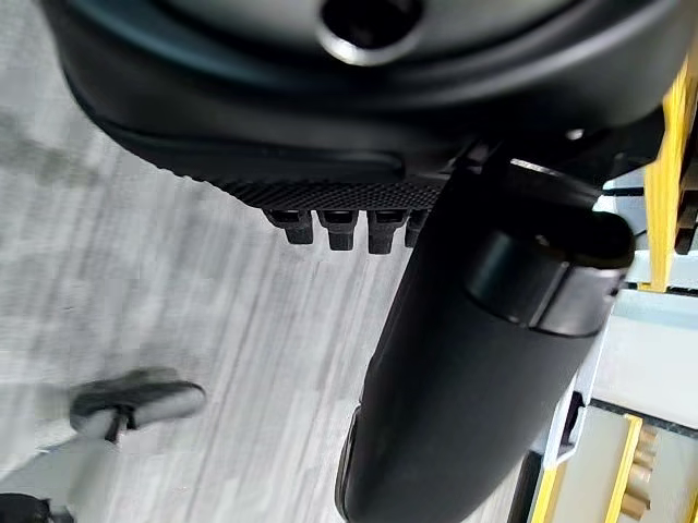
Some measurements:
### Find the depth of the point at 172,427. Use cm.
about 62.3cm

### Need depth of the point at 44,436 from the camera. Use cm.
about 49.0cm

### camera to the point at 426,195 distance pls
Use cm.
about 9.4cm

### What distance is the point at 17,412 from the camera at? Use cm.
about 46.5cm

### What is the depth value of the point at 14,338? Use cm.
about 45.1cm

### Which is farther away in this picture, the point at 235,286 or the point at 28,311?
the point at 235,286

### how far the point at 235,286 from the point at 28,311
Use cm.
about 29.3cm

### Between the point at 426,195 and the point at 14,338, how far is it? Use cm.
about 62.8cm

